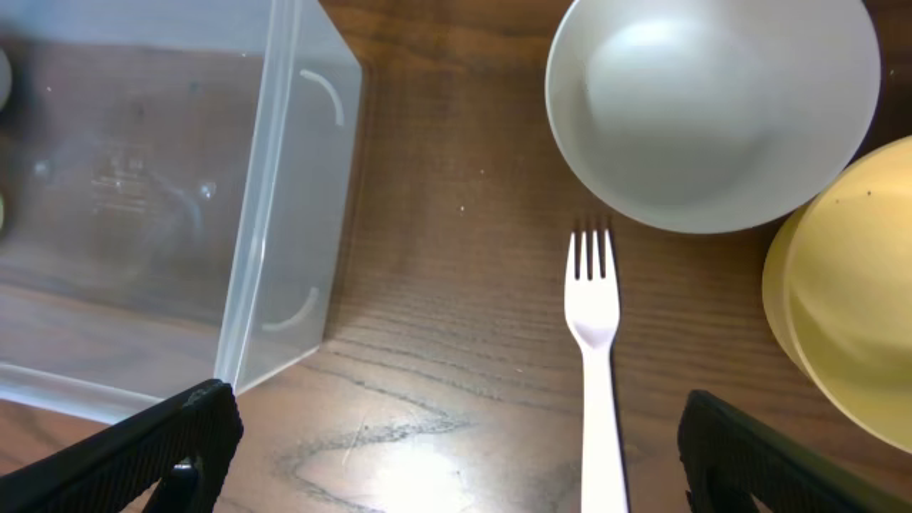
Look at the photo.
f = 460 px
Work out whether, in its camera frame, the gripper shifts up or down to point straight at the white bowl at 710,93. Return JSON.
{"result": "up"}
To point the jaws dead-on at the container at 178,116, how much should they move horizontally and vertically in the tool frame? (Unit: centimeters) Return JSON. Positive means right and up.
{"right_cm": -16.1, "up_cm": 3.3}
How far must the fingertips go to be at the yellow bowl at 837,305? (Unit: centimeters) Return JSON.
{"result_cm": 20.8}
Horizontal alignment with the white plastic fork requires moving which way, left or right? Return JSON.
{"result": "right"}
